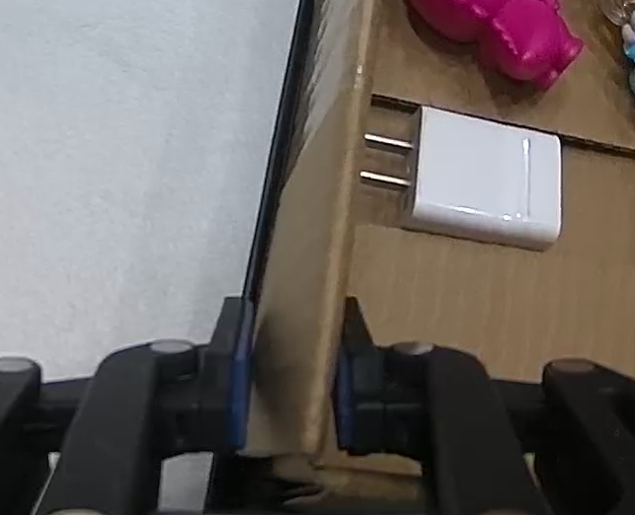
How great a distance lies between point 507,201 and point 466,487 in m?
0.143

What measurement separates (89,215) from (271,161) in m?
0.056

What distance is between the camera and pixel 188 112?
22.5 centimetres

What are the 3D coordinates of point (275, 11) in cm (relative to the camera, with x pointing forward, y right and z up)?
(24.2, -1.4, 8.4)

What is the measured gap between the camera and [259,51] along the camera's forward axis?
0.236m

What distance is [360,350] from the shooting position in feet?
0.378

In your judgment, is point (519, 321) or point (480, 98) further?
point (480, 98)

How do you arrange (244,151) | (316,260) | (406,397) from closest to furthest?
(406,397), (316,260), (244,151)

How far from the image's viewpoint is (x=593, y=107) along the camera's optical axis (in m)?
0.232

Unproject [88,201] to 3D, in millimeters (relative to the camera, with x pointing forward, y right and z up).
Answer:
(211, -68, 15)

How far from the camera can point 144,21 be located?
0.767ft

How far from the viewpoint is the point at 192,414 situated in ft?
0.331

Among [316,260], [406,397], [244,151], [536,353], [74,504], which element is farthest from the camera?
[244,151]

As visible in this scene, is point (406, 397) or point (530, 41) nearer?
point (406, 397)

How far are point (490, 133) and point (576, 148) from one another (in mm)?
42

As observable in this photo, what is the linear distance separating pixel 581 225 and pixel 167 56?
14.4cm

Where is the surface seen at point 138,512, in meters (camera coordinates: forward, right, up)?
(0.064, -0.016, -0.024)

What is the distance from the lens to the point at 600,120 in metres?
0.231

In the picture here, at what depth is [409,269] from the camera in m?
0.200

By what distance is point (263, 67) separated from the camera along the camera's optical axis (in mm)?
234

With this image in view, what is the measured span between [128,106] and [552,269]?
13.8 centimetres

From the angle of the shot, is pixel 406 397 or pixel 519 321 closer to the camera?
pixel 406 397

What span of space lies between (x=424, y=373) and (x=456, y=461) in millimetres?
30
